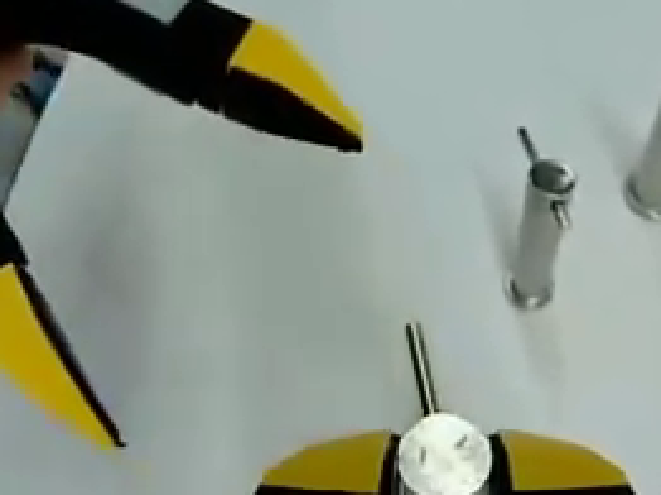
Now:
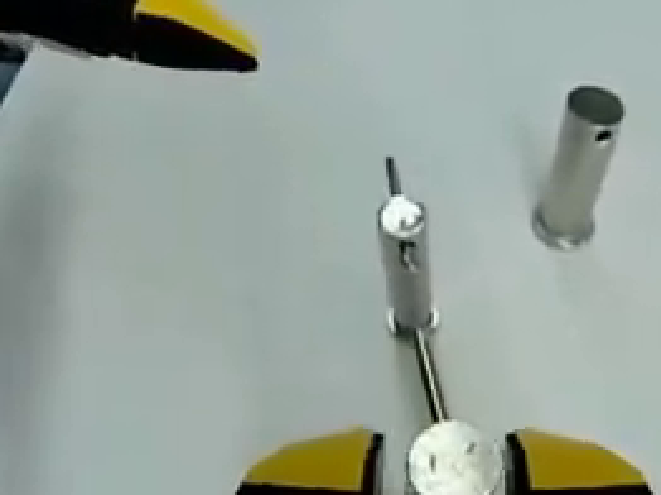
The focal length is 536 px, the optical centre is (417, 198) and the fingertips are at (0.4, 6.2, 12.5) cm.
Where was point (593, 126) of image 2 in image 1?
out of view
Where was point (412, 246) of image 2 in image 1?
[562, 204]
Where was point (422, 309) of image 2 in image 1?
[544, 275]
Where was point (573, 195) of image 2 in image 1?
out of view
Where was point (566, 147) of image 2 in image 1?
out of view
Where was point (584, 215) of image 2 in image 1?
out of view
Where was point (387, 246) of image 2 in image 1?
[534, 206]
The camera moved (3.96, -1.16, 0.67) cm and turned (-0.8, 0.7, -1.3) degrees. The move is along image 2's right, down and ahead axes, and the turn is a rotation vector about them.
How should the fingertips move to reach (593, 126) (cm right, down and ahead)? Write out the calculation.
In image 1: out of view, so can't triangulate
Estimated depth ≈ 16.1 cm
Right of the camera ≈ 5.5 cm
Down from the camera ≈ -2.3 cm
Offset = (right, down, depth) − fingertips = (5.5, -2.3, 16.1) − (0.4, 6.2, 12.5) = (5.1, -8.5, 3.6) cm
Between the fingers? no
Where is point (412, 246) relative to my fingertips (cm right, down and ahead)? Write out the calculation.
In image 1: (562, 204)
Lens distortion: small
With the camera's turn undone = (562, 204) rotated by (0.8, -0.7, 1.3) degrees = (555, 200)
Disparity in x = 555 − 412 = 143 px
Pixels from centre = 555 − 417 = 138 px
Depth = (focal length × move right − pixels from centre × move ahead) / disparity = (536 × 3.96 − 138 × 0.67) / 143 = (2122.56 − 92.46) / 143 = 2030.1 / 143 = 14.2 cm
Right of the camera = (x − centre x) × depth / focal length = (412 − 417) × 14.2 / 536 = -0.1 cm
Down from the camera = (y − centre y) × depth / focal length = (246 − 198) × 14.2 / 536 = 1.3 cm
Offset = (right, down, depth) − fingertips = (-0.1, 1.3, 14.2) − (0.4, 6.2, 12.5) = (-0.5, -4.9, 1.7) cm
Between the fingers? no
